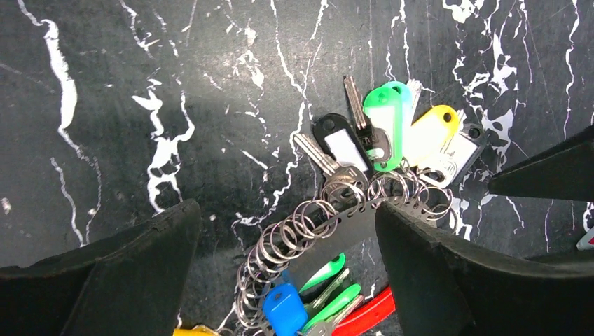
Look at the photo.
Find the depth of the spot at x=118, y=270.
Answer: Its depth is about 3.1 in.
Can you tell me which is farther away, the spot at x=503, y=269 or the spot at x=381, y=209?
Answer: The spot at x=381, y=209.
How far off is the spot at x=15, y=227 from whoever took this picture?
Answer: 5.9 in or so.
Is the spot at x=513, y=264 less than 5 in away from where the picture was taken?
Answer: yep
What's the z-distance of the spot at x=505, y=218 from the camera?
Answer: I'd say 9.0 in.
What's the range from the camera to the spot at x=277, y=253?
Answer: I'd estimate 7.1 in.
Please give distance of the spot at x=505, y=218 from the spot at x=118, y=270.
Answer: The distance is about 10.1 in.
